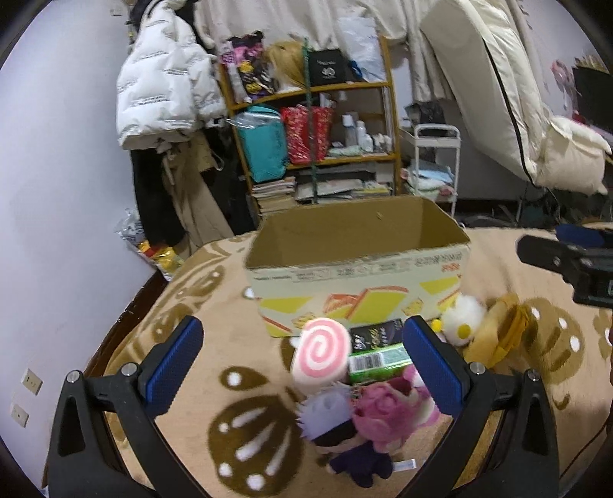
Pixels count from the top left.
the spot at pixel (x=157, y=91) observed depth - 53 cm
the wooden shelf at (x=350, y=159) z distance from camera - 94 cm
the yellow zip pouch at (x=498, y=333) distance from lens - 17 cm
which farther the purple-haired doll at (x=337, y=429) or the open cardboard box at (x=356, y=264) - The open cardboard box
